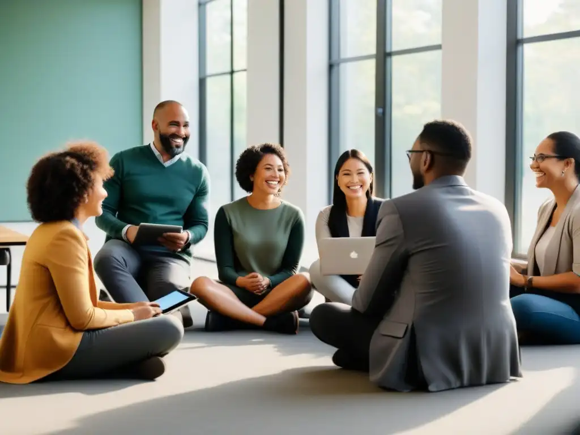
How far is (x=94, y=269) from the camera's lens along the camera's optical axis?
504 centimetres

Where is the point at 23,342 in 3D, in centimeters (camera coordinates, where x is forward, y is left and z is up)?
(354, 115, -54)

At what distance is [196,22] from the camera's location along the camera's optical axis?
39.5 ft

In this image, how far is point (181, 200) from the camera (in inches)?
220

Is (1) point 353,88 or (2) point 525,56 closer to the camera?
(2) point 525,56

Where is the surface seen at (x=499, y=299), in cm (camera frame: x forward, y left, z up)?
(354, -90, -35)

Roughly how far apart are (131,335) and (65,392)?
368 millimetres

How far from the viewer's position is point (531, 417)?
3.21 m

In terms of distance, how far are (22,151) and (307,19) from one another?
16.5ft

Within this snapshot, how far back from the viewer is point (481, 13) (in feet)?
20.5

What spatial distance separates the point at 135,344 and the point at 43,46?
349 inches

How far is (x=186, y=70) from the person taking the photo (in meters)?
12.0

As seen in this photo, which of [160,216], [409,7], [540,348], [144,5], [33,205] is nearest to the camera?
[33,205]

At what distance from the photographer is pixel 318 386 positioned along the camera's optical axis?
146 inches

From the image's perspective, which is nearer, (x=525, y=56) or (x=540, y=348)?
(x=540, y=348)

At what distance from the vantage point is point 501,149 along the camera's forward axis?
646 centimetres

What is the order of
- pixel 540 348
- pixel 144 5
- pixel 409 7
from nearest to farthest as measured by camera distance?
pixel 540 348, pixel 409 7, pixel 144 5

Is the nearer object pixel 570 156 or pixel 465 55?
pixel 570 156

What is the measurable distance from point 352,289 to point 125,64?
8.11 m

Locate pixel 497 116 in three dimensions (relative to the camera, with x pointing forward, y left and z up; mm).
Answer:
(6406, -1615, 786)

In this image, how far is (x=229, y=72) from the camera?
1117 centimetres

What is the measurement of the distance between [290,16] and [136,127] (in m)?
4.29

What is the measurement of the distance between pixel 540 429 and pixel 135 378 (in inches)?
71.7
